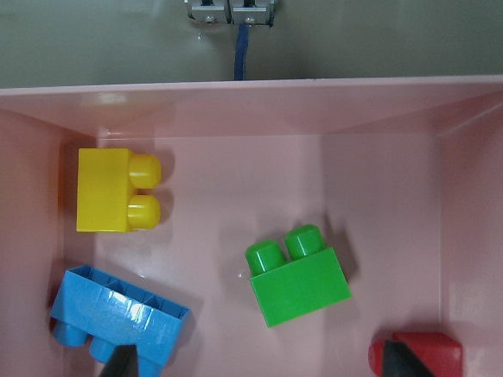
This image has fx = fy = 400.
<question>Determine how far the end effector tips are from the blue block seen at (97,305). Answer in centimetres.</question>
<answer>17.2 cm</answer>
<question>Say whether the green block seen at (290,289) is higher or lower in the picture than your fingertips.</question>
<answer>higher</answer>
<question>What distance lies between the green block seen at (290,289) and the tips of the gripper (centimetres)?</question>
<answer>12.6 cm</answer>
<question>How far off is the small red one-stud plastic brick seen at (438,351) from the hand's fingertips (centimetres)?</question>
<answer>18.3 cm</answer>
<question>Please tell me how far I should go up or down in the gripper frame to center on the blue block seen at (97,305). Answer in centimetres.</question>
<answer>2.6 cm down</answer>
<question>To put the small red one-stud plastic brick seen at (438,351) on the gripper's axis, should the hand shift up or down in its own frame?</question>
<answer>down</answer>
